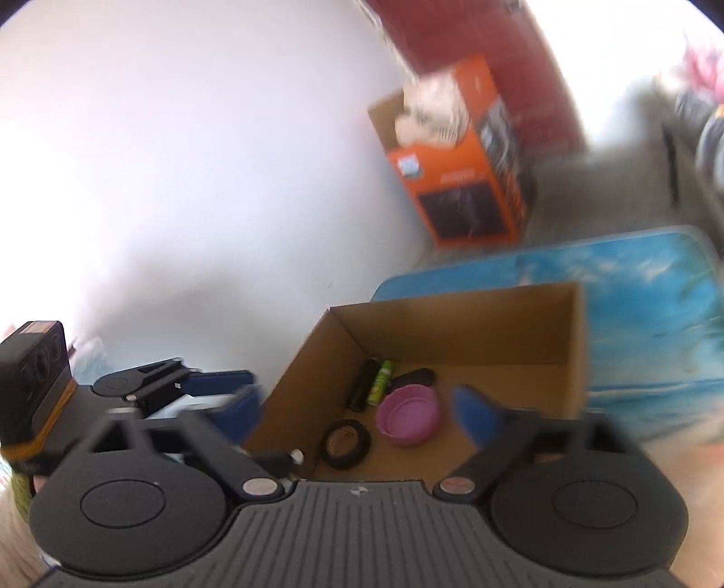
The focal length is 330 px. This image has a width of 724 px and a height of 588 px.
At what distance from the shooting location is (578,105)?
1.203 meters

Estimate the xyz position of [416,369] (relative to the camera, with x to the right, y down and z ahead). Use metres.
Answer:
(0.070, 0.074, 0.412)

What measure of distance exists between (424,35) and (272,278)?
5.008ft

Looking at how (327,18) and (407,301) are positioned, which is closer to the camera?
(407,301)

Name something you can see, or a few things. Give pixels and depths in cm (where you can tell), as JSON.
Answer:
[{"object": "pink bowl", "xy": [410, 414], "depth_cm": 35.9}, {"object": "open cardboard box", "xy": [457, 335], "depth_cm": 34.4}, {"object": "black ring", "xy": [346, 443]}, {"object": "black tube", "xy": [362, 385], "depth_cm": 43.0}]

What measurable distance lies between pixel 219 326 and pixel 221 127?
602 millimetres

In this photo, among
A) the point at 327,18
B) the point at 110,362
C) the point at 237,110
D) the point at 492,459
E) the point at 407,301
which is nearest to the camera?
the point at 492,459

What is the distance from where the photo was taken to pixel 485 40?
120.7 centimetres

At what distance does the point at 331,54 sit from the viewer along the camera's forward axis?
1171mm

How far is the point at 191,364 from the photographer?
0.817m

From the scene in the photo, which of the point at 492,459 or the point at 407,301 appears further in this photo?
the point at 407,301

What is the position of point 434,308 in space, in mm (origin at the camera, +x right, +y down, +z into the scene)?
(74, -1, 335)

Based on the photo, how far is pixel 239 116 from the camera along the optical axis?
904 mm

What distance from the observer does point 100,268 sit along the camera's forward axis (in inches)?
25.44

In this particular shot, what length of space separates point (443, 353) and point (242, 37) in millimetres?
1254

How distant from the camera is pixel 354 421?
0.390 metres

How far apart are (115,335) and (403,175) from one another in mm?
1163

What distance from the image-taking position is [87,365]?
0.451 meters
